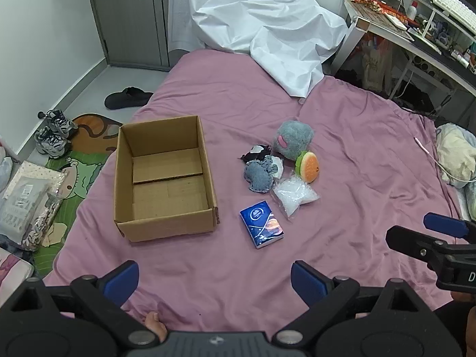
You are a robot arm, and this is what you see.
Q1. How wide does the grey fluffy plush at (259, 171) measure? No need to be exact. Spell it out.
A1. Sixty-three millimetres

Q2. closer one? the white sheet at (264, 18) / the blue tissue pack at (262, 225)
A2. The blue tissue pack

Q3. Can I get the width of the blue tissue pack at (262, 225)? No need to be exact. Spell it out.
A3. Fifty-two millimetres

